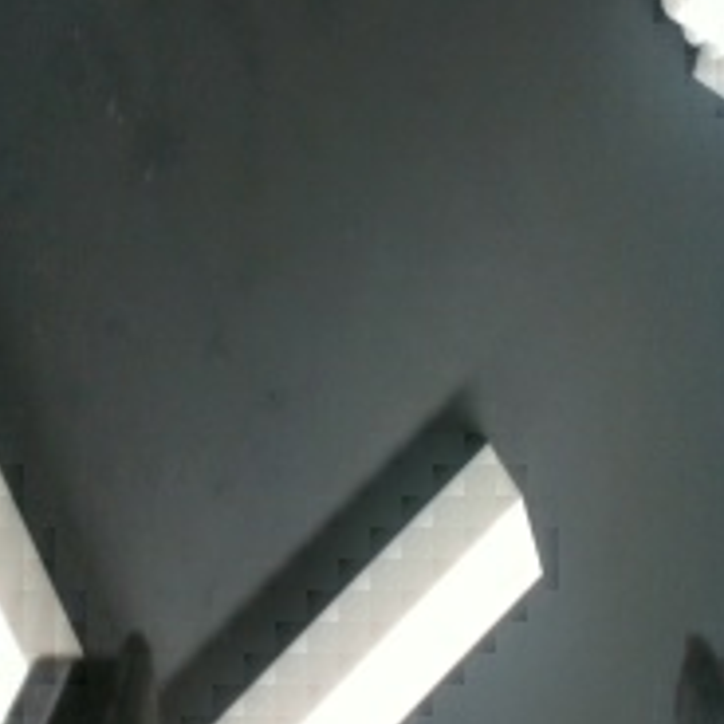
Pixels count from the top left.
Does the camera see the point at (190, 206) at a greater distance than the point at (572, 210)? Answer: No
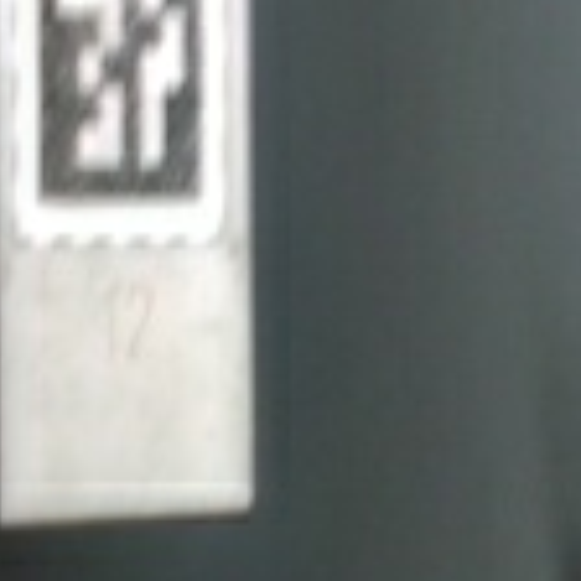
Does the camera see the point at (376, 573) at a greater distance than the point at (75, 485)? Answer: Yes
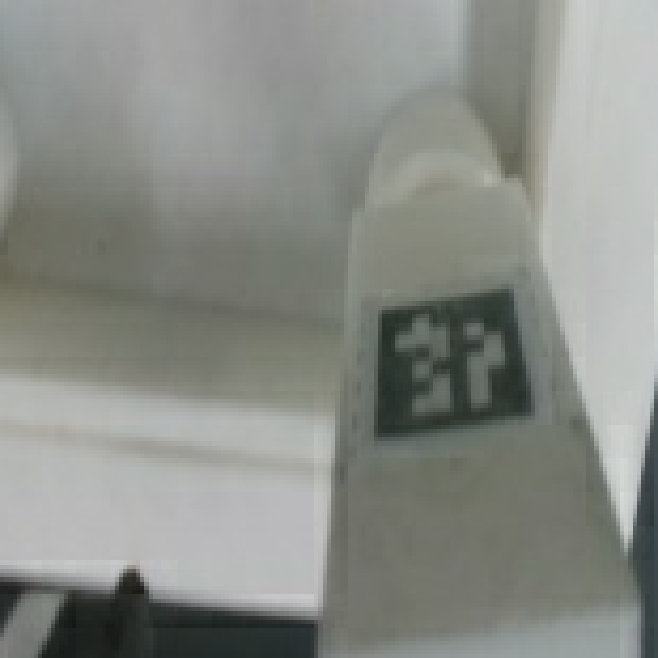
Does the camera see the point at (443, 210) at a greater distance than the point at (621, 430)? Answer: No
